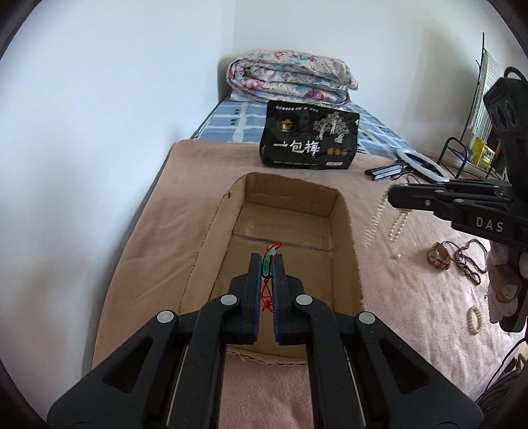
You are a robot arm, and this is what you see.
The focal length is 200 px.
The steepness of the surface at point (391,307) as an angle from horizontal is 0 deg.
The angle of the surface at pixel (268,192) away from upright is 12 deg.
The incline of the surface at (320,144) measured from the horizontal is 70 deg.
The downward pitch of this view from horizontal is 44 deg.
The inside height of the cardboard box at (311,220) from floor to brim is 5.2 cm.
